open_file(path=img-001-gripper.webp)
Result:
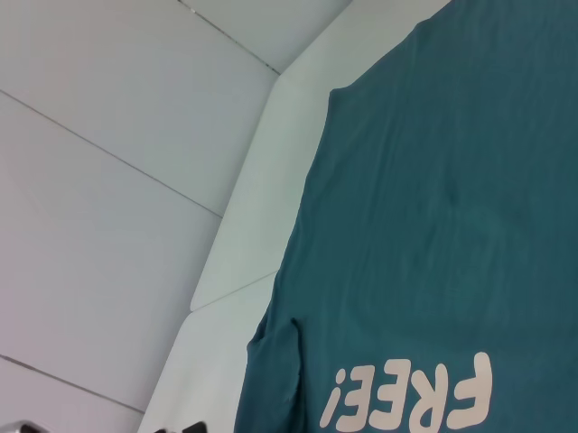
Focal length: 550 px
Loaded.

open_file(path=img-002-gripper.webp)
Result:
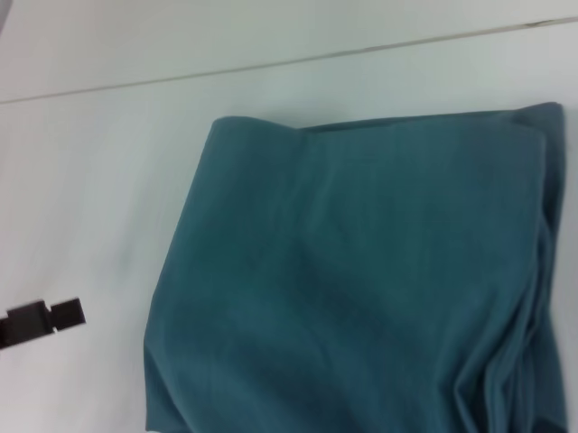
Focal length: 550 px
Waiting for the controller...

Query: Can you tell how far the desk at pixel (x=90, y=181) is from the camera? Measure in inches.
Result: 20.6 in
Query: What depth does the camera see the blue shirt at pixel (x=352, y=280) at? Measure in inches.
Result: 12.6 in
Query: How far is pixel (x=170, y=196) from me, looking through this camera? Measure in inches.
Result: 17.9 in
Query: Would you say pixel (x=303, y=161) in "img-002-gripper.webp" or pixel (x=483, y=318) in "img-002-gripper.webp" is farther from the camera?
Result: Pixel (x=303, y=161) in "img-002-gripper.webp"
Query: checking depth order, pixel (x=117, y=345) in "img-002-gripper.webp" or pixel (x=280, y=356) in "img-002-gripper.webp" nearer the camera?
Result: Pixel (x=280, y=356) in "img-002-gripper.webp"
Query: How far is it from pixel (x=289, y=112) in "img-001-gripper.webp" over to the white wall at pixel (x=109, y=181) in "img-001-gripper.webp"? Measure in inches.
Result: 13.8 in
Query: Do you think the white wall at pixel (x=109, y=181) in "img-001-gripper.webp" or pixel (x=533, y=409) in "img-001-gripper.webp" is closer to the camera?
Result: Pixel (x=533, y=409) in "img-001-gripper.webp"
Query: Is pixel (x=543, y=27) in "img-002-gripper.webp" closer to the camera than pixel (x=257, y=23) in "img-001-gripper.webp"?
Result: Yes
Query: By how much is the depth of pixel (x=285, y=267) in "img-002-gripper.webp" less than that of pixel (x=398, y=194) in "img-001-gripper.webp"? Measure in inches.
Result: 8.0 in
